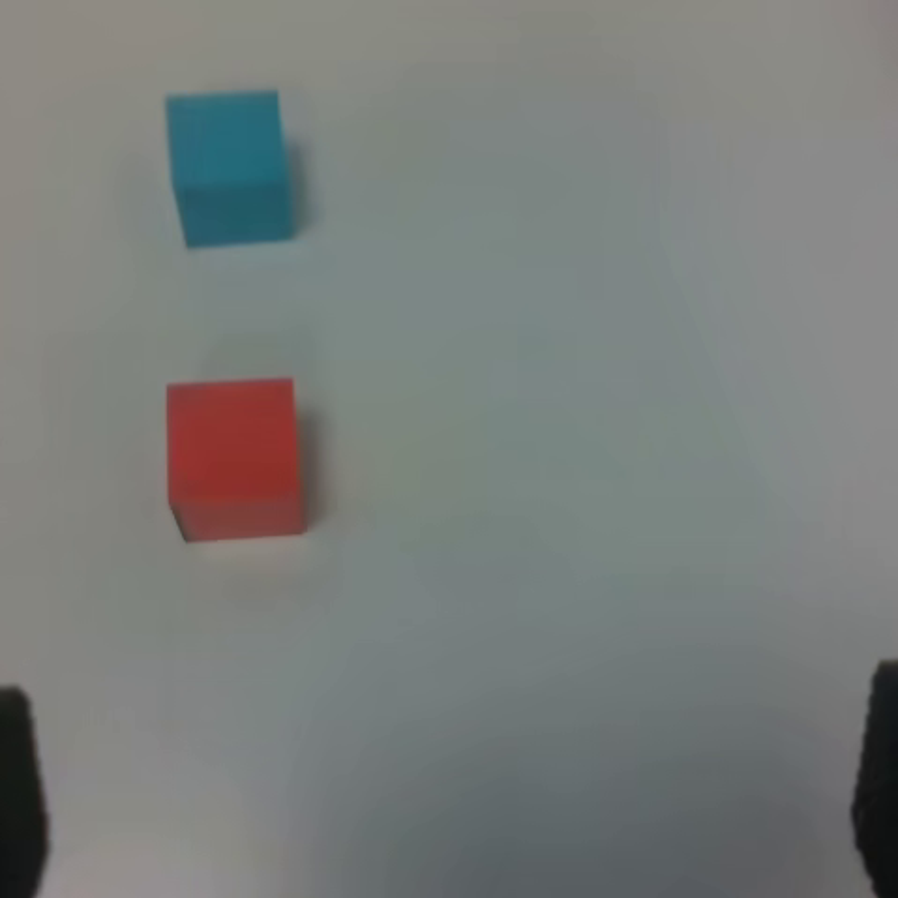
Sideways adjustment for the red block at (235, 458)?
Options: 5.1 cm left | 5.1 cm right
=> 5.1 cm left
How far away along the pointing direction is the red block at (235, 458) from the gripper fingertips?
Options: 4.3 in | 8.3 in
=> 8.3 in
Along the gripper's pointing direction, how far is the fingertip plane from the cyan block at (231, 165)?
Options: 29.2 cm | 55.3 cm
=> 29.2 cm
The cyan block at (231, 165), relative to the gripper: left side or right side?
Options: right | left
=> left
